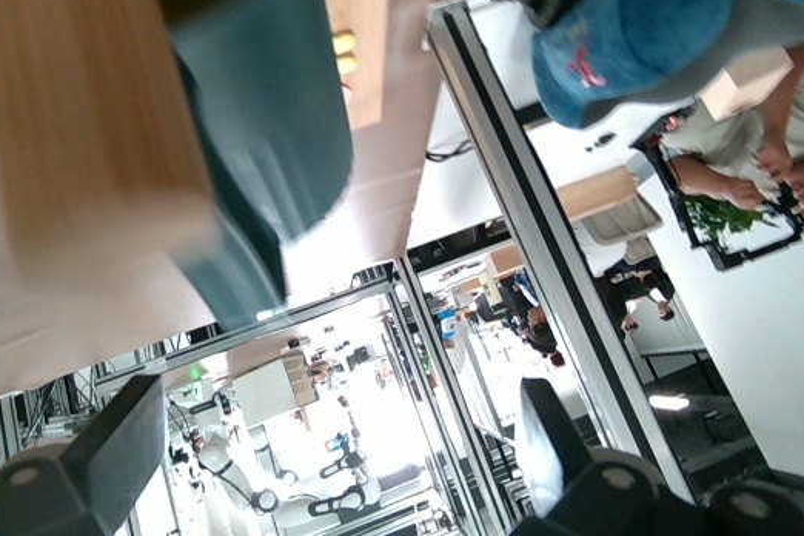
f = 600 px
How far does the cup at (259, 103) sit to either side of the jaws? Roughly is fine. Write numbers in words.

Left: fifteen millimetres.

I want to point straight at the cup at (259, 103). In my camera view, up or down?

Up.

